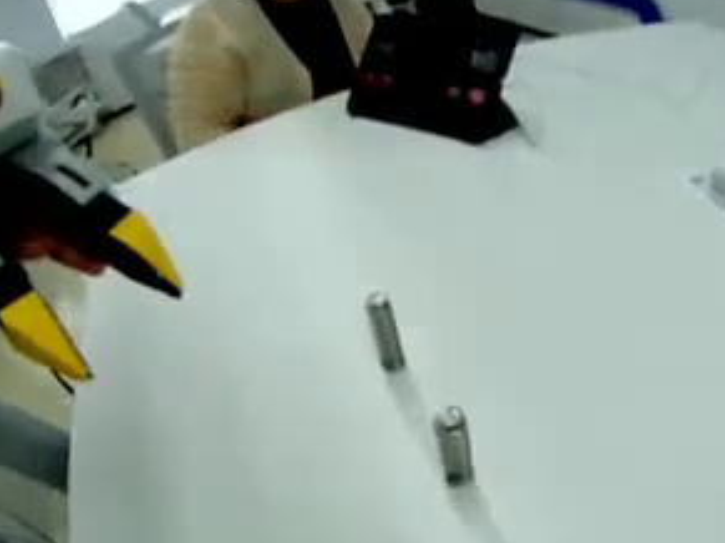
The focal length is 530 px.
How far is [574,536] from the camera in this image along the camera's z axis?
0.218 m

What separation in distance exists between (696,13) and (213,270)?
8.364ft

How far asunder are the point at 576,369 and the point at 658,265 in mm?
125

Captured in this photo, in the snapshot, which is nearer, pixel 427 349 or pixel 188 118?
pixel 427 349

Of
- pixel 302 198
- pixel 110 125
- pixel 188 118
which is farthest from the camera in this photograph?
pixel 110 125

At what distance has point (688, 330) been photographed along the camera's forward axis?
0.297 m

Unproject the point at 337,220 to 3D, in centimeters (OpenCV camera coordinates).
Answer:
(-2.3, -4.7, 48.3)

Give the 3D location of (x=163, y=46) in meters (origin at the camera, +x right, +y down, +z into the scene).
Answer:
(-0.448, -0.529, 1.062)

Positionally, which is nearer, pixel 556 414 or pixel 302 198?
pixel 556 414

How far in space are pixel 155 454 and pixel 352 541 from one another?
153 mm

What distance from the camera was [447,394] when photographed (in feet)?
0.997

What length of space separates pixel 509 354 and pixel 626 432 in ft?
0.295

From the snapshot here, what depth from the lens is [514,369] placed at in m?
0.307

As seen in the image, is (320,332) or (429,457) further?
(320,332)

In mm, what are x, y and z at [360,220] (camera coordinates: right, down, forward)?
(-2, -47, 474)

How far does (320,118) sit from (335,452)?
522 mm

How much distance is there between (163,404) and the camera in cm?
35.0

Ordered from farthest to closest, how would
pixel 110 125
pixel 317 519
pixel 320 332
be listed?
pixel 110 125, pixel 320 332, pixel 317 519

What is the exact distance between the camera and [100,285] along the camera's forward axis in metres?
0.505

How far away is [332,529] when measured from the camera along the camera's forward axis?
25.1 cm

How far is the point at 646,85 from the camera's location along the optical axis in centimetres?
60.7

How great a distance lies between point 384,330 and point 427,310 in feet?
0.221

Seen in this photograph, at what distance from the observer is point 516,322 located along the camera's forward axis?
33.6cm
